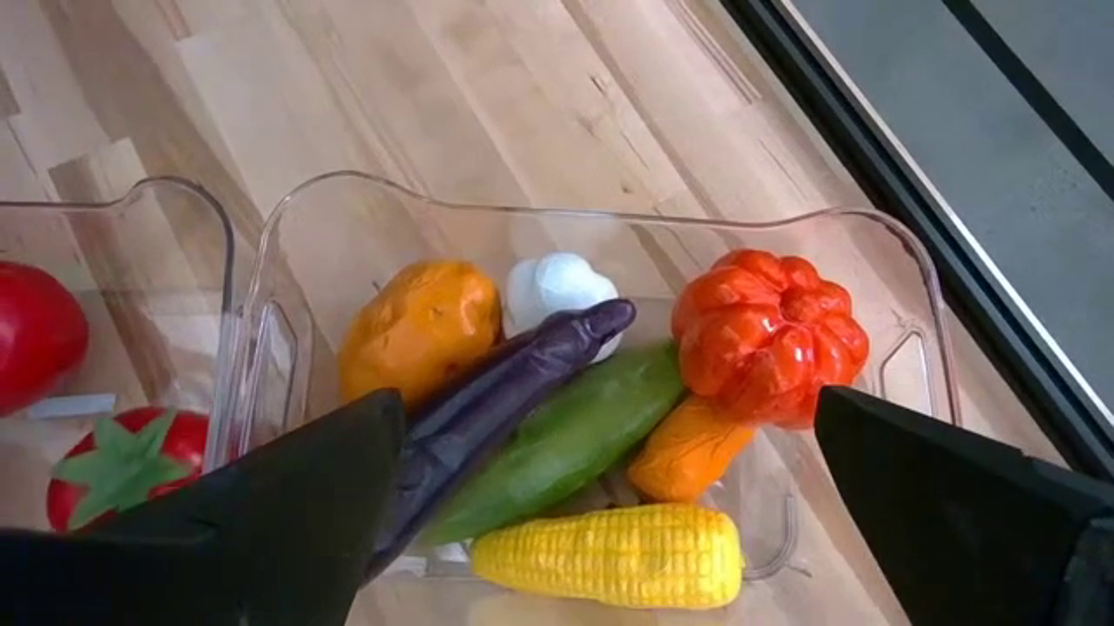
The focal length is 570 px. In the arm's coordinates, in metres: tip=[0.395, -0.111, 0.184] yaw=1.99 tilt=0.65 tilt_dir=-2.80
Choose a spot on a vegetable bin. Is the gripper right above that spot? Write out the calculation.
Vegetable bin: at (905, 313)
Where the gripper would land: (570, 452)
Error right in the image ~ 0.200 m
Error up in the image ~ 0.083 m
Image right, in the arm's axes = (cos(yaw), sin(yaw)) = (cos(1.99), sin(1.99)) = (-0.407, 0.913)
Image up, in the arm's axes = (-sin(yaw), cos(yaw)) = (-0.913, -0.407)
Move = error right * image right + error up * image up = 0.200 * (-0.407, 0.913) + 0.083 * (-0.913, -0.407) = (-0.157, 0.149) m
New position = tip + move = (0.395, -0.111) + (-0.157, 0.149) = (0.238, 0.038) m
Length of the move = sqrt((-0.157)**2 + 0.149**2) = 0.216 m
Lined up (within 0.02 m)? 0.216 >= 0.02, so no
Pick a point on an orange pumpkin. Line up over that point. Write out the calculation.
Orange pumpkin: at (771, 334)
Where the gripper would land: (570, 452)
Error right in the image ~ 0.078 m
Error up in the image ~ 0.044 m
Image right, in the arm's axes = (cos(yaw), sin(yaw)) = (cos(1.99), sin(1.99)) = (-0.407, 0.913)
Image up, in the arm's axes = (-sin(yaw), cos(yaw)) = (-0.913, -0.407)
Move = error right * image right + error up * image up = 0.078 * (-0.407, 0.913) + 0.044 * (-0.913, -0.407) = (-0.072, 0.053) m
New position = tip + move = (0.395, -0.111) + (-0.072, 0.053) = (0.323, -0.058) m
Length of the move = sqrt((-0.072)**2 + 0.053**2) = 0.089 m
Already lined up (within 0.02 m)? 0.089 >= 0.02, so no
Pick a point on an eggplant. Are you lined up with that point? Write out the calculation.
Eggplant: at (505, 409)
Where the gripper would land: (570, 452)
Error right in the image ~ -0.028 m
Error up in the image ~ 0.014 m
Image right, in the arm's axes = (cos(yaw), sin(yaw)) = (cos(1.99), sin(1.99)) = (-0.407, 0.913)
Image up, in the arm's axes = (-sin(yaw), cos(yaw)) = (-0.913, -0.407)
Move = error right * image right + error up * image up = -0.028 * (-0.407, 0.913) + 0.014 * (-0.913, -0.407) = (-0.001, -0.031) m
New position = tip + move = (0.395, -0.111) + (-0.001, -0.031) = (0.394, -0.142) m
Length of the move = sqrt((-0.001)**2 + (-0.031)**2) = 0.031 m
Lined up (within 0.02 m)? 0.031 >= 0.02, so no
